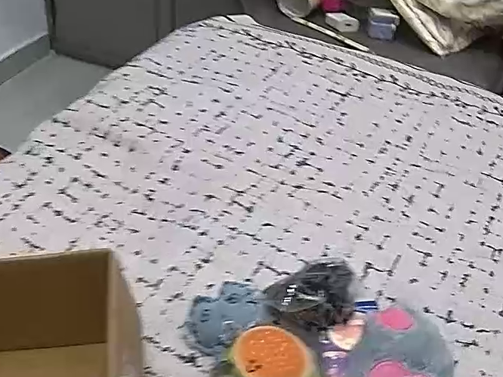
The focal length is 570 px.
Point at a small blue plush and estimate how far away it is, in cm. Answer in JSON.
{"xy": [220, 318], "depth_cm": 40.3}
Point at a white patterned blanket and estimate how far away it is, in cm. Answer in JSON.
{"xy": [241, 151], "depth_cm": 57.0}
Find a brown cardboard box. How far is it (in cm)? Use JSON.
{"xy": [2, 338], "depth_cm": 38.2}
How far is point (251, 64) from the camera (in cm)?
69.6
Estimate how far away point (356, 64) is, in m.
0.711
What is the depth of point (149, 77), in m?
0.669
